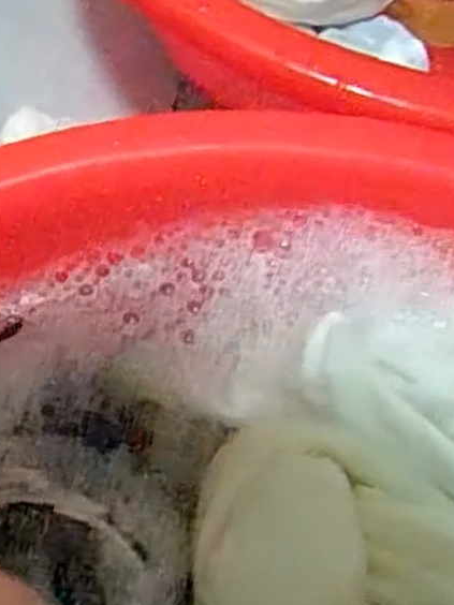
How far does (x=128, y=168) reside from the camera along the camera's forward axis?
1.060ft

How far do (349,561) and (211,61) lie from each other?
8.20 inches

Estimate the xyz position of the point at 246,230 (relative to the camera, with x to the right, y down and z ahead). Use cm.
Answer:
(0.8, -2.9, 33.7)

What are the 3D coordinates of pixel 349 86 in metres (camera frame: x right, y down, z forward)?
(0.048, -0.085, 0.331)

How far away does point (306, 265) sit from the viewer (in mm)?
330

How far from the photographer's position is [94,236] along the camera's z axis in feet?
1.097

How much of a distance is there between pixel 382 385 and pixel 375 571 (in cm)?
6.2

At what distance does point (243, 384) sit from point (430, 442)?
70 millimetres

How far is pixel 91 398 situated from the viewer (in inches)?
12.89

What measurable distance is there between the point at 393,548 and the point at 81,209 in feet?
0.545

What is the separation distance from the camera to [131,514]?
30.1 centimetres

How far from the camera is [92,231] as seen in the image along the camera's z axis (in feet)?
1.094

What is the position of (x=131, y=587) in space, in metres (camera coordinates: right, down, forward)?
(-0.032, 0.093, 0.286)

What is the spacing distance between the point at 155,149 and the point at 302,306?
0.270 ft

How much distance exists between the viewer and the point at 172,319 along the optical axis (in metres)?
0.336

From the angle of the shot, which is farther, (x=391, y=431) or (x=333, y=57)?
(x=333, y=57)

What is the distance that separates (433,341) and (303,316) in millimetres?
49

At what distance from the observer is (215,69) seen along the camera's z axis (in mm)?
362

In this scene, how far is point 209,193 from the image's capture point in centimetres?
33.0

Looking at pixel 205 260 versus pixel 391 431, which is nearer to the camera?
pixel 391 431

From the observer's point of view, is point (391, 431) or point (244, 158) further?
point (244, 158)
